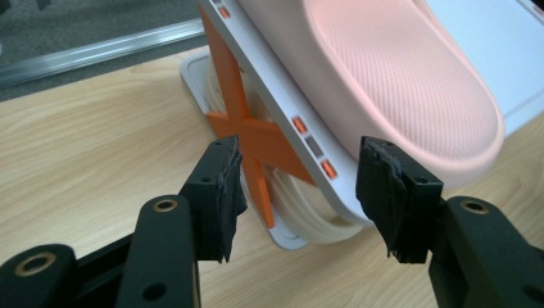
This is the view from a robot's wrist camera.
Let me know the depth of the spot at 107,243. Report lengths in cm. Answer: 25.6 centimetres
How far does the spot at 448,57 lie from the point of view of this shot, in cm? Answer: 14.6 centimetres
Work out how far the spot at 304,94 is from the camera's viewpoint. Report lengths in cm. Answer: 14.4 centimetres
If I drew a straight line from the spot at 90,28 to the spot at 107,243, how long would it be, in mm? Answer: 1195 millimetres
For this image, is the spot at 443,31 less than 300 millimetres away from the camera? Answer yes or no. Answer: yes
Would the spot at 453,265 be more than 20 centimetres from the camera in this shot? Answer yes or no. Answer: no
